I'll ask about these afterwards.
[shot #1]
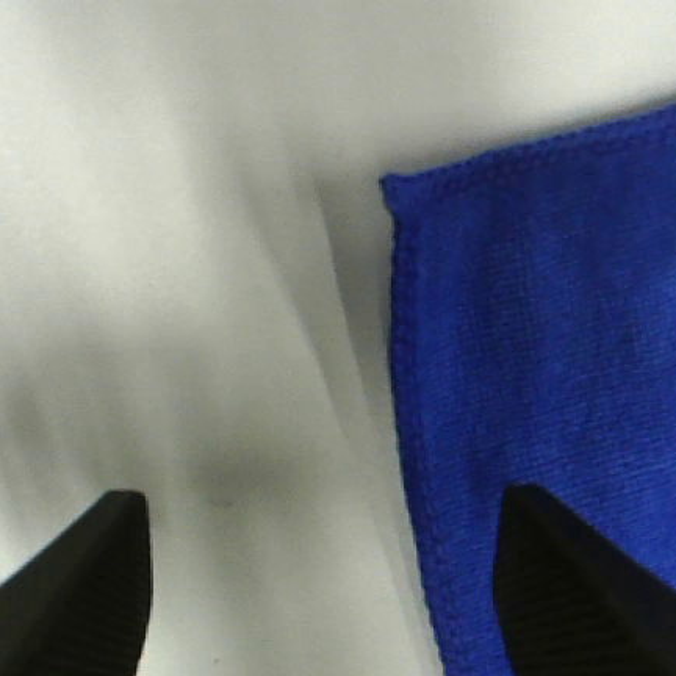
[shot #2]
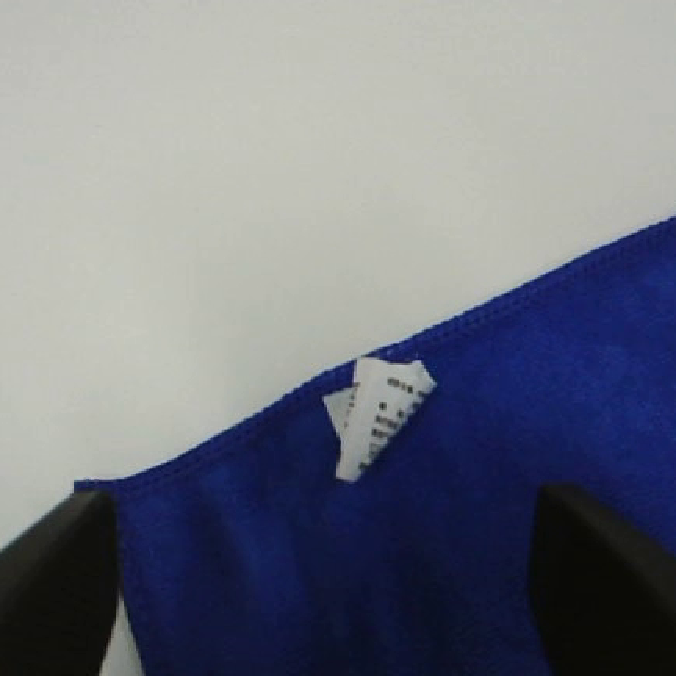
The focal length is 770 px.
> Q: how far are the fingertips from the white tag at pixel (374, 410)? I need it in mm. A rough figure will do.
It measures 55 mm.
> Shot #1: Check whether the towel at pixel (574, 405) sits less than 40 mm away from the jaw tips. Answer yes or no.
no
